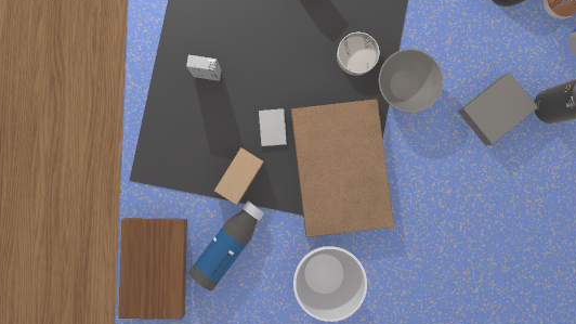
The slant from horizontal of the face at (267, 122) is 0 degrees.
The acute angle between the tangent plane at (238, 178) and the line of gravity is 90 degrees.
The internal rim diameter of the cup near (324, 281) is 0.090 m.
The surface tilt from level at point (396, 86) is 2 degrees.
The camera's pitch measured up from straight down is 3 degrees.
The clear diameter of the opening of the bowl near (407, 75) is 0.088 m.
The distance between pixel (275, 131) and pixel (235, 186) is 0.105 m.
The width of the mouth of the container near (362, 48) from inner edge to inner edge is 0.058 m.
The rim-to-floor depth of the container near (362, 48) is 0.020 m.
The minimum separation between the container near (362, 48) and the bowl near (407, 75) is 0.012 m.
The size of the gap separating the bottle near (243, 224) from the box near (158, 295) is 0.006 m.
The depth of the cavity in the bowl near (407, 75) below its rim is 0.044 m.
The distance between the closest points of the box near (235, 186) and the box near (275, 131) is 0.018 m.
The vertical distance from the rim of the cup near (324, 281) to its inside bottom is 0.097 m.
